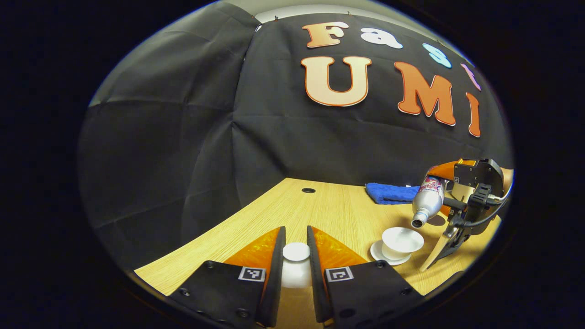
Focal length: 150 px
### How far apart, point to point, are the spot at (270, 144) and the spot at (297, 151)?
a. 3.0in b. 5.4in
b

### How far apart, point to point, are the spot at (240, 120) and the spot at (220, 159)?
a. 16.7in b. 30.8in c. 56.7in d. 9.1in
d

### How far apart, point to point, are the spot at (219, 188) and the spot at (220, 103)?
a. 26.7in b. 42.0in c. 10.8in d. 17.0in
d

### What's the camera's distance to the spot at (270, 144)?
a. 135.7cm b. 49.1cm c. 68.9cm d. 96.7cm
c

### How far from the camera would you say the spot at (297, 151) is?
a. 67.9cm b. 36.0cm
a

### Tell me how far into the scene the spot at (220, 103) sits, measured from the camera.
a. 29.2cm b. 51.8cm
b

